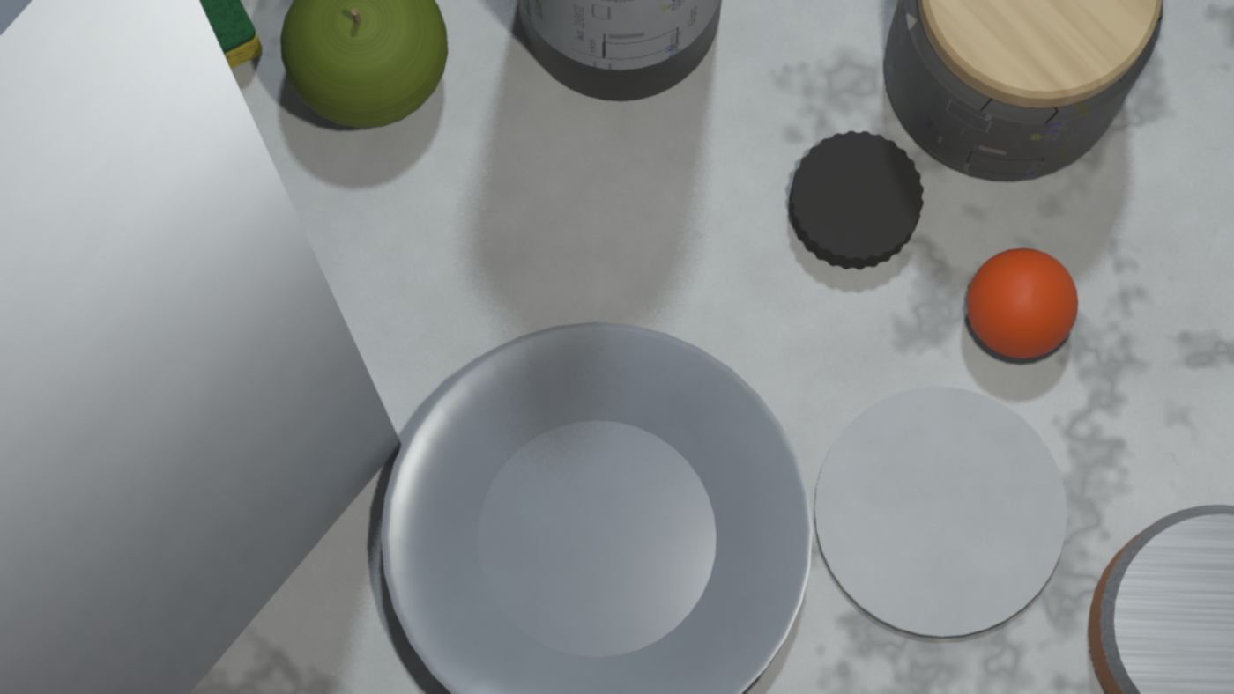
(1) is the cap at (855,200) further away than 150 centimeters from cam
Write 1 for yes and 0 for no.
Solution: 0
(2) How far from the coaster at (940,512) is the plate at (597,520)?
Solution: 12.4 centimeters.
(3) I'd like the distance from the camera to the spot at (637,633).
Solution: 101.0 centimeters.
